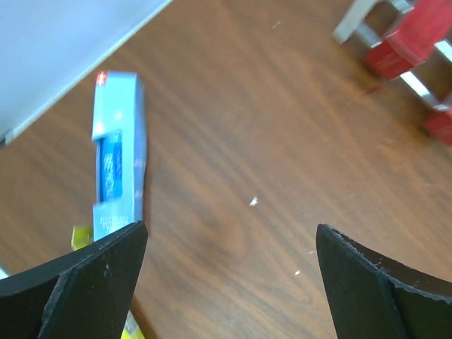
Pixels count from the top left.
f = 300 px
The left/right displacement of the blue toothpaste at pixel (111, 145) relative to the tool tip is 12.0 cm to the left.
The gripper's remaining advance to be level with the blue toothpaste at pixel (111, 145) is 13.4 cm.
